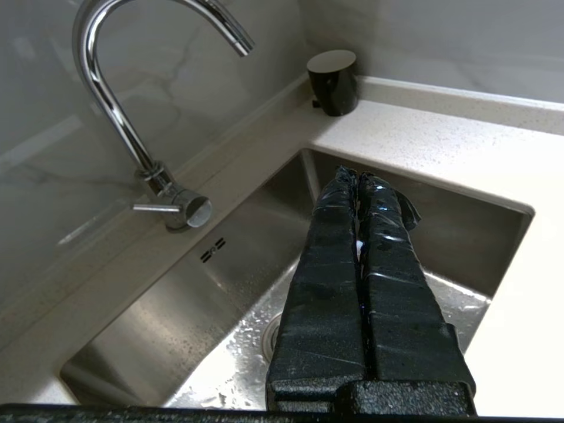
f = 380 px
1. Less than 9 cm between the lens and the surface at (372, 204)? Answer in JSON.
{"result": false}
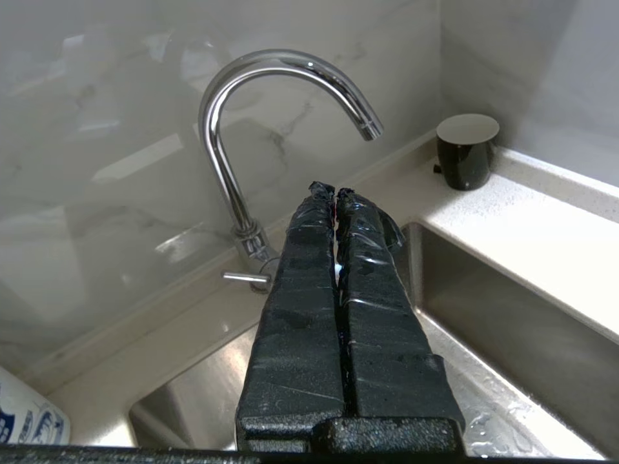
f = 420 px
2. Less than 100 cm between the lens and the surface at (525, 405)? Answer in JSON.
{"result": true}
